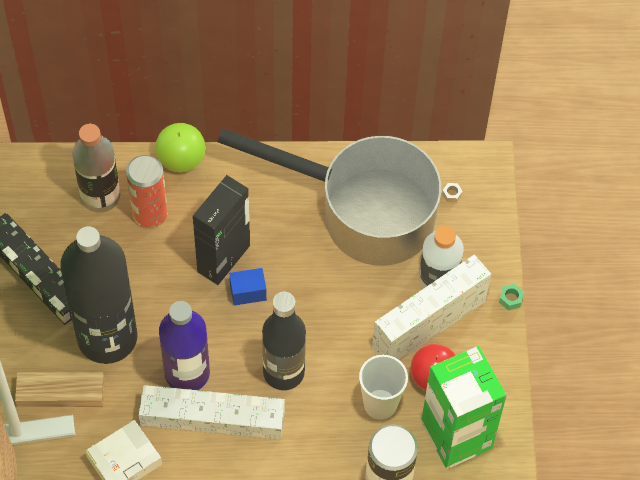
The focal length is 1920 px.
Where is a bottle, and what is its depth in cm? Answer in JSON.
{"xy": [440, 255], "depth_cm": 273.0}
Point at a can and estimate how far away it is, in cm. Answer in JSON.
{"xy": [147, 191], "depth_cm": 275.9}
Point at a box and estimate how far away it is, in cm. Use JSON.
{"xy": [212, 412], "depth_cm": 268.3}
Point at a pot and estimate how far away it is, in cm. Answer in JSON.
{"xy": [368, 194], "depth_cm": 289.1}
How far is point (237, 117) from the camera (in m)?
3.357
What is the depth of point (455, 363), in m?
2.555
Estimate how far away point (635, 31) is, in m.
3.769
